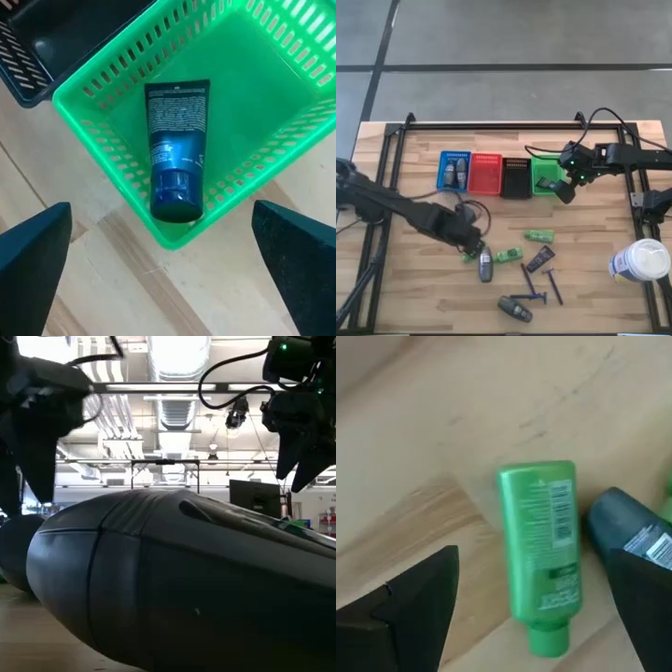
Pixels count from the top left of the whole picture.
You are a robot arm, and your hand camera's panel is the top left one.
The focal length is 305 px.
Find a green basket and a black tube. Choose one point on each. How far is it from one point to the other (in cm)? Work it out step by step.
Green basket: at (329, 84), depth ≈ 18.7 cm
Black tube: at (176, 149), depth ≈ 17.2 cm
Gap in the image plane ≈ 10.6 cm
Depth gap = 18.7 - 17.2 = 1.5 cm
Total distance = √(gap in the image plane² + depth gap²) = √(10.6² + 1.5²) = 10.7 cm
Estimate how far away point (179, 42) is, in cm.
20.5
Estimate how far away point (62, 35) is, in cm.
23.4
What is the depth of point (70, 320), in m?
0.225
